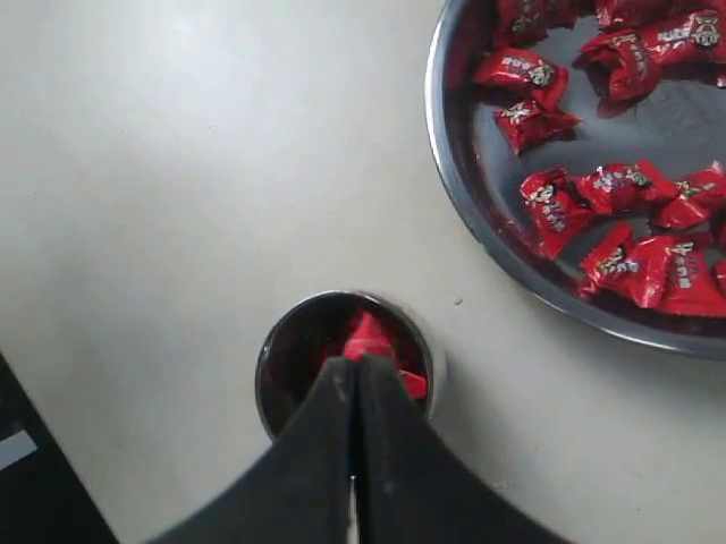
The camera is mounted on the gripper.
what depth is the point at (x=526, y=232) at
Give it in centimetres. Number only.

27.4

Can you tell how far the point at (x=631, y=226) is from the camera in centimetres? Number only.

26.1

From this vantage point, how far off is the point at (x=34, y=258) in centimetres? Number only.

33.6

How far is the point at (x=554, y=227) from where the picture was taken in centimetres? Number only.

26.3

